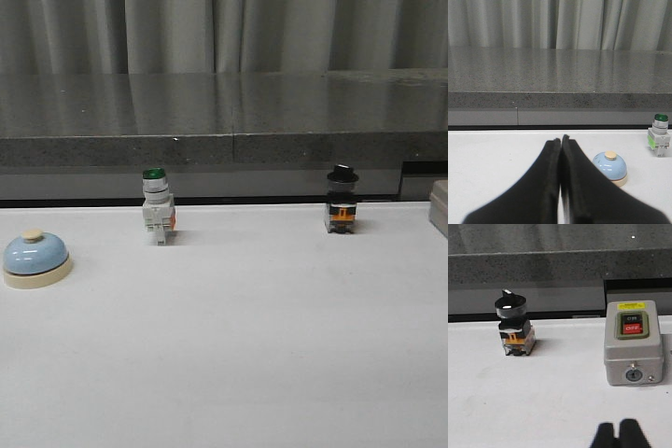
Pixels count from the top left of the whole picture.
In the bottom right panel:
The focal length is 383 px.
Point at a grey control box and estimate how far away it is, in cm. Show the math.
Position in the image: (633, 353)
Opposite edges: (604, 344), (663, 341)
Size in pixels = √((663 − 604)² + (344 − 341)²) = 59 px
Real size ≈ 5.7 cm
Distance = focal length × real size ÷ size in pixels = 383 × 5.7 ÷ 59 = 37.0 cm
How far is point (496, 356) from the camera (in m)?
0.46
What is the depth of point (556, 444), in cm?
33.4
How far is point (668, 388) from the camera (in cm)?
38.6
